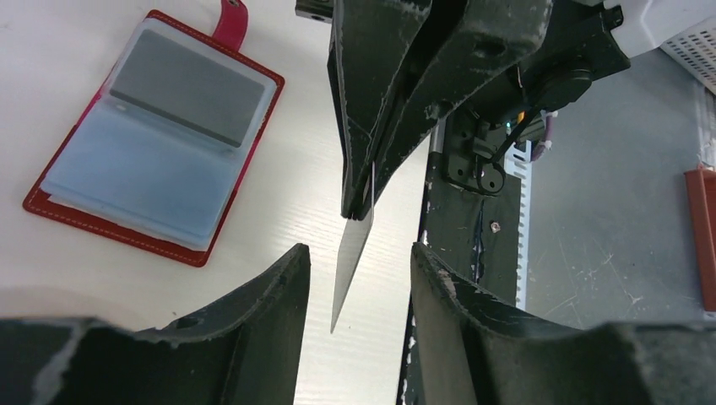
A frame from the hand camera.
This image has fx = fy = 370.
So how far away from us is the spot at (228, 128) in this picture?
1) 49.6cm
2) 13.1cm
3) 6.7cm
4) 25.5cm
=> 4)
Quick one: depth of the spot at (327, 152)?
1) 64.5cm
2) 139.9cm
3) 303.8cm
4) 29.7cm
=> 4)
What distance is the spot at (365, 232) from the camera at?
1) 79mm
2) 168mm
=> 2)
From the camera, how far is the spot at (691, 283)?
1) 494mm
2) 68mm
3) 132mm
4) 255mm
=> 1)
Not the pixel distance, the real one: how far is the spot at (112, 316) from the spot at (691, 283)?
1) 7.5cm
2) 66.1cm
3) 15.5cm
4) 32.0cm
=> 2)
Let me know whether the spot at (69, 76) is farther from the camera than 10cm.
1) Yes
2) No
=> 1)
